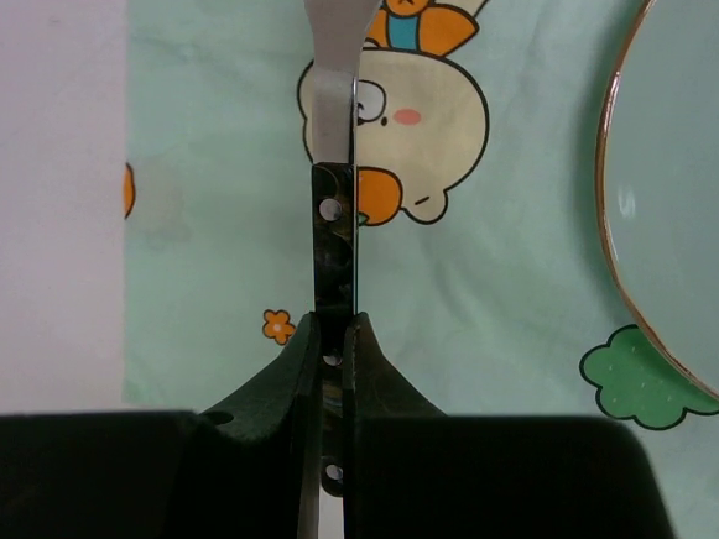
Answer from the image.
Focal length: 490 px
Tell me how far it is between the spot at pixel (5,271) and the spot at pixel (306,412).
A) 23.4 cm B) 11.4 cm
A
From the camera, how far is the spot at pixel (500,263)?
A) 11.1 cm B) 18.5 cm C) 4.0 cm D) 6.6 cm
B
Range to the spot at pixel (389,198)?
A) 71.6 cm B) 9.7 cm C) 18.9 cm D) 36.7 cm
C
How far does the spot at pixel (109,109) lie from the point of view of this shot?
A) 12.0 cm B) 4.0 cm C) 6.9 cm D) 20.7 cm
D
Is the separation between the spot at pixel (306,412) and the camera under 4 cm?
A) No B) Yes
A
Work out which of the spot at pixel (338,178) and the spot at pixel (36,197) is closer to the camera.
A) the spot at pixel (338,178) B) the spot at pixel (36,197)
A
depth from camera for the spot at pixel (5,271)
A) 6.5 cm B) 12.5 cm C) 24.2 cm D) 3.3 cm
C
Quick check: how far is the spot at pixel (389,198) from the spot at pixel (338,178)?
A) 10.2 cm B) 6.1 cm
B
